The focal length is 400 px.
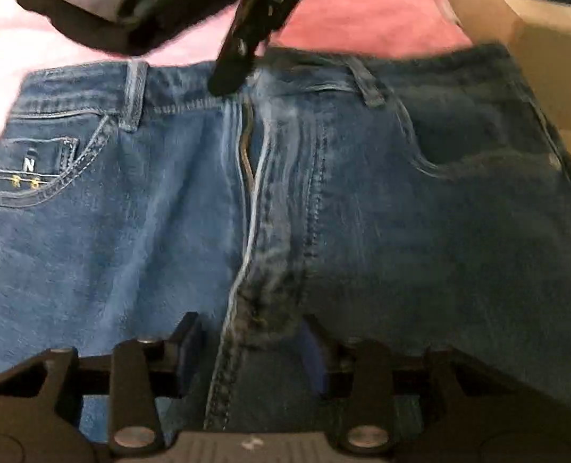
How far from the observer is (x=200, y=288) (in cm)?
16.7

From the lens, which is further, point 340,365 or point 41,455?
point 340,365

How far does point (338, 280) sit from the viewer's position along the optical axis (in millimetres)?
170

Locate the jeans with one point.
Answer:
(249, 219)

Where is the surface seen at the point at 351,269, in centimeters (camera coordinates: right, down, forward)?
(2.9, 1.7, 17.3)

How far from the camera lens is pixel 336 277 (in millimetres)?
171

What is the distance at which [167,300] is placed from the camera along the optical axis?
0.164 m

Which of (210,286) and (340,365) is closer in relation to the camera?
(340,365)

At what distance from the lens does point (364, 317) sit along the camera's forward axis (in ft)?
0.535

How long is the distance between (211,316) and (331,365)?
74 millimetres

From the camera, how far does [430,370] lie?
0.292 ft

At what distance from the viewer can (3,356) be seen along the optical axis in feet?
0.487

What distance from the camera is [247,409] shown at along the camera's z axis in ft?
0.467

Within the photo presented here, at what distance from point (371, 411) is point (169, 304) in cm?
11.4

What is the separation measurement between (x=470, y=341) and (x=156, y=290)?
14.1cm

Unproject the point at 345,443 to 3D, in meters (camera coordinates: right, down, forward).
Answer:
(0.011, 0.036, 0.061)

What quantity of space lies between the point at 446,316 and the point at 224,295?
0.099 meters
